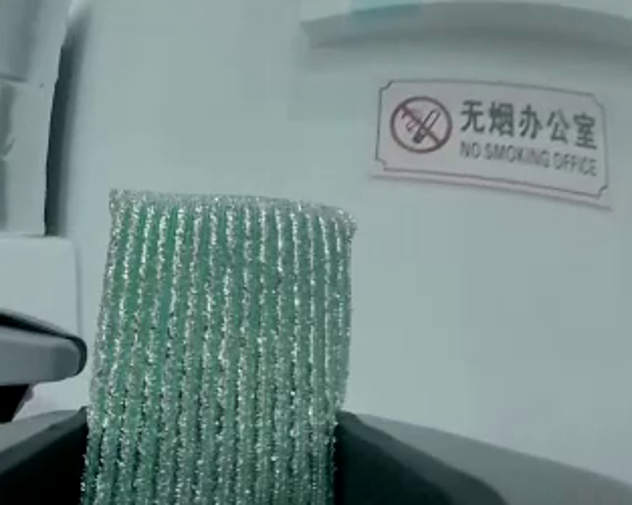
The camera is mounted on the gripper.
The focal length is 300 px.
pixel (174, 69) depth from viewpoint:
441 millimetres
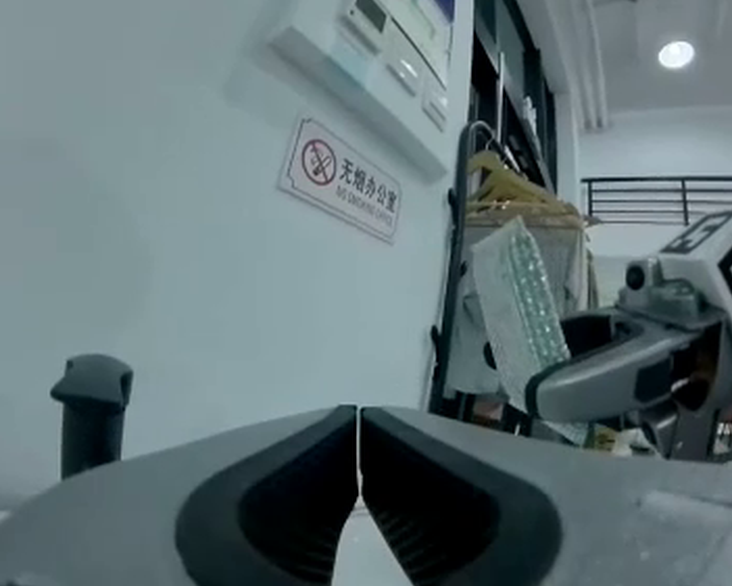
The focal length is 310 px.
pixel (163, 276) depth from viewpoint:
277 millimetres
